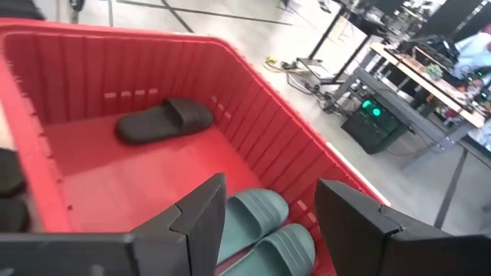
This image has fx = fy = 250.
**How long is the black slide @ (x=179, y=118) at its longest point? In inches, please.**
I'd guess 8.8in.

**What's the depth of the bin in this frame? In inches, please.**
Around 17.8in.

